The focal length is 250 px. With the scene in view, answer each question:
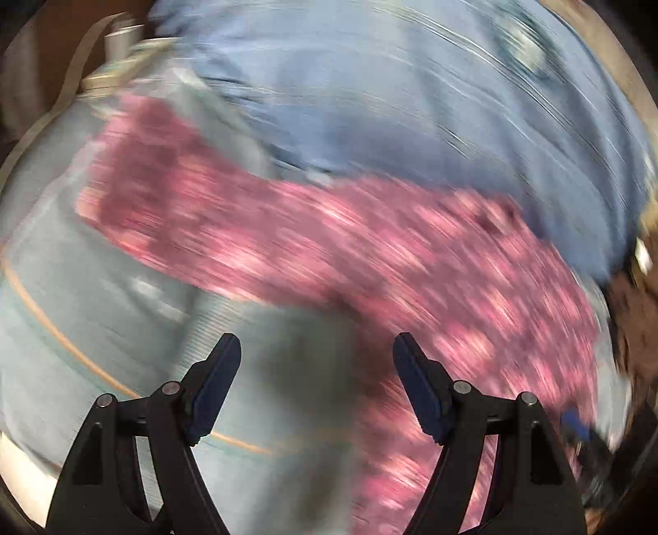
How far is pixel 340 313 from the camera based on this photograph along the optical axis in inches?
9.99

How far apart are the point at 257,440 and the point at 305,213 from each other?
0.849ft

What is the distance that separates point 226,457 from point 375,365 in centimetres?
16.8

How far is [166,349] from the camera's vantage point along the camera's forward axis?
19.9 centimetres

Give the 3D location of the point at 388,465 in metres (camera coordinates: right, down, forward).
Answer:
(0.065, 0.184, 0.181)

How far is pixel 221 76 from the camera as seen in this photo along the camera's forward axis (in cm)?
26.3

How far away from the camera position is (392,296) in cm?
27.1

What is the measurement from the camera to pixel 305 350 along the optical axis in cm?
23.2

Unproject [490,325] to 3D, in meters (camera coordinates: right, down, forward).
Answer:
(0.217, 0.070, 0.265)

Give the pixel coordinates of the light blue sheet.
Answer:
(82,309)

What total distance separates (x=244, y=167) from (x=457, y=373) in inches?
14.25

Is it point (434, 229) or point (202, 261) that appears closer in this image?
point (202, 261)

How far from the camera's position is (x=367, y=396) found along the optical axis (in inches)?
8.50

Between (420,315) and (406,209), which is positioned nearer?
(420,315)

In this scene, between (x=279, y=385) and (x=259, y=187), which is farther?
(x=259, y=187)

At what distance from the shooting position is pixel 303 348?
23.2cm

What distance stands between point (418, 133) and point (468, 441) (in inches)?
13.89

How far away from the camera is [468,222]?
330mm
